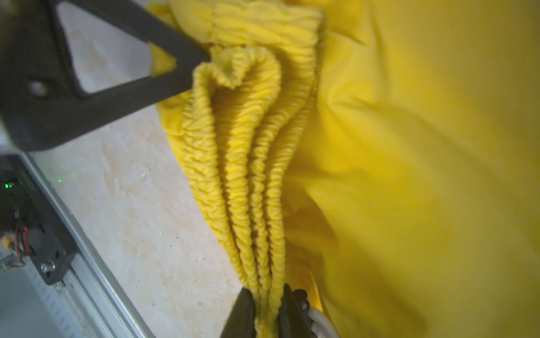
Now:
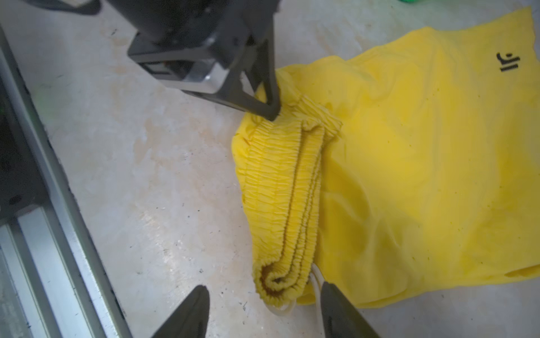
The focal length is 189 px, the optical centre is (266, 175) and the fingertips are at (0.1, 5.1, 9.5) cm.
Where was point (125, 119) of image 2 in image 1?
[88, 152]
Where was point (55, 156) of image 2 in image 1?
[67, 208]
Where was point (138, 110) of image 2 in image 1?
[92, 137]
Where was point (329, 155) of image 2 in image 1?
[324, 99]
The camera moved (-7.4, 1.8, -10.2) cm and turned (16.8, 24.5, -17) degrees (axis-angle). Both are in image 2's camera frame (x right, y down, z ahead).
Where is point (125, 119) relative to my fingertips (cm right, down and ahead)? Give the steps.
Match in image 1: (88, 152)
Lens distortion: small
With the camera's turn undone = (88, 152) rotated by (-16.8, -24.5, 17) degrees = (-143, 103)
Shift in x = -143 − 125 = -268 px
Pixels from centre = -143 − 266 = -409 px
Depth = (focal length × move right − pixels from centre × move ahead) ÷ shift = (189 × (-7.4) − (-409) × (-10.2)) ÷ (-268) = (-1398.6 − 4171.8) ÷ (-268) = -5570.4 ÷ (-268) = 20.8 cm
Right of the camera ≈ -15.6 cm
Down from the camera ≈ -5.7 cm
Offset = (right, down, depth) − fingertips = (-15.6, -5.7, 20.8) − (0.1, 5.1, 9.5) = (-15.7, -10.8, 11.3) cm
Would closing now pinch that exact spot? no
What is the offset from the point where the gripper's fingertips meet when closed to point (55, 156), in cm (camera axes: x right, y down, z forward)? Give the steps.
Match in image 1: (67, 208)
Lens distortion: small
With the camera's turn undone = (67, 208) rotated by (-16.8, -24.5, 17) degrees = (-347, 182)
Shift in x = -347 − 55 = -402 px
Pixels from centre = -347 − 266 = -613 px
Depth = (focal length × move right − pixels from centre × move ahead) ÷ shift = (189 × (-7.4) − (-613) × (-10.2)) ÷ (-402) = (-1398.6 − 6252.6) ÷ (-402) = -7651.2 ÷ (-402) = 19.0 cm
Right of the camera = (x − centre x) × depth ÷ focal length = (55 − 266) × 19.0 ÷ 189 = -21.2 cm
Down from the camera = (y − centre y) × depth ÷ focal length = (156 − 175) × 19.0 ÷ 189 = -1.9 cm
Offset = (right, down, depth) − fingertips = (-21.2, -1.9, 19.0) − (0.1, 5.1, 9.5) = (-21.3, -7.0, 9.5) cm
Would closing now pinch that exact spot? no
